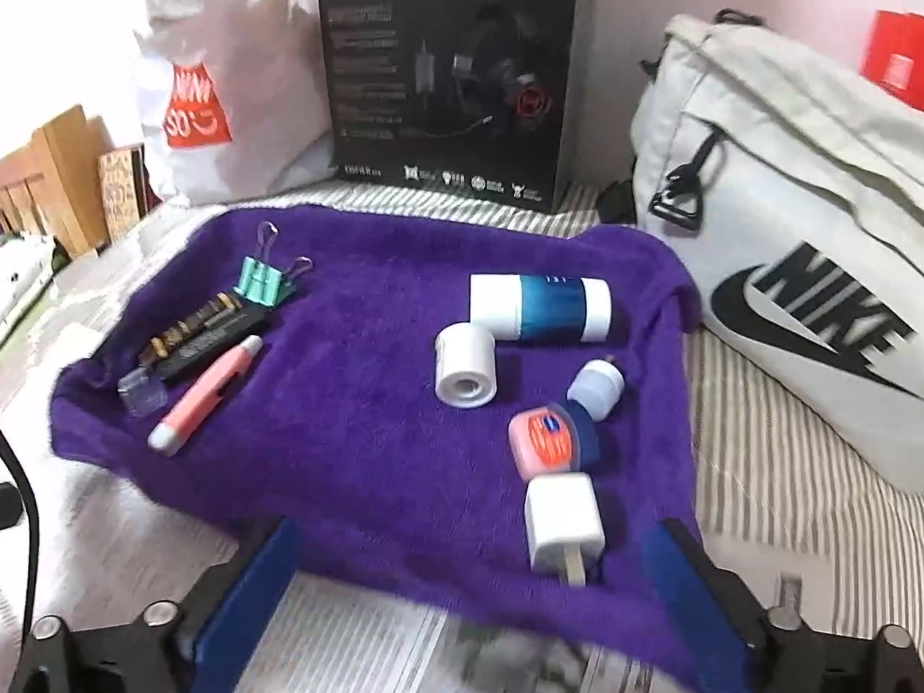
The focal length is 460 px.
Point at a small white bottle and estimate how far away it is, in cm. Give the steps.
Position in the image: (596, 389)
Endpoints: (578, 373), (617, 403)
Size in the image = √((617 - 578)² + (403 - 373)²) = 49 px
Real size ≈ 2.4 cm
Distance = focal length · real size / size in the image = 460 · 2.4 / 49 = 22.5 cm
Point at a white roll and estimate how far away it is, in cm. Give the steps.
Position in the image: (464, 365)
Endpoints: (466, 323), (466, 408)
Size in the image = 408 - 323 = 85 px
Real size ≈ 4.2 cm
Distance = focal length · real size / size in the image = 460 · 4.2 / 85 = 22.7 cm
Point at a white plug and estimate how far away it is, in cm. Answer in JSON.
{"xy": [563, 521], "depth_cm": 15.9}
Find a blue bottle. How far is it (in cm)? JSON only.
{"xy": [541, 310], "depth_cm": 23.2}
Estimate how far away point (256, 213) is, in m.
0.30
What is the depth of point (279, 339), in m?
0.26
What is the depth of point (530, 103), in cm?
28.9
